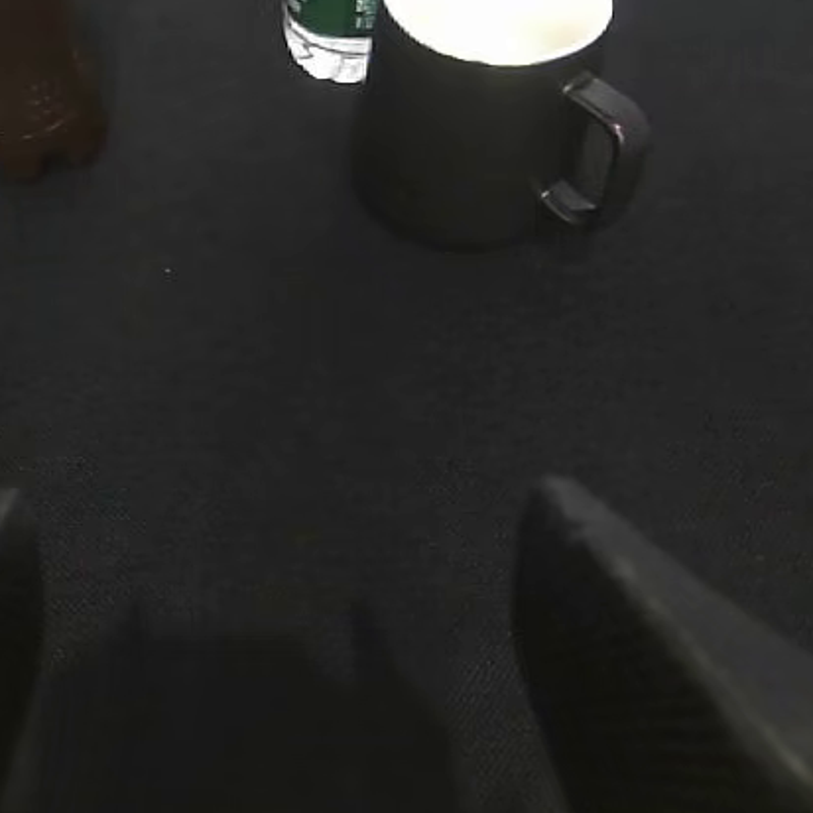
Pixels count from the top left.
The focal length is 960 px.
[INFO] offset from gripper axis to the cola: 9 centimetres left; 3 centimetres up
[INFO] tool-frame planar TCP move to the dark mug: 7 centimetres right; 2 centimetres up
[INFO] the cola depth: 35 centimetres
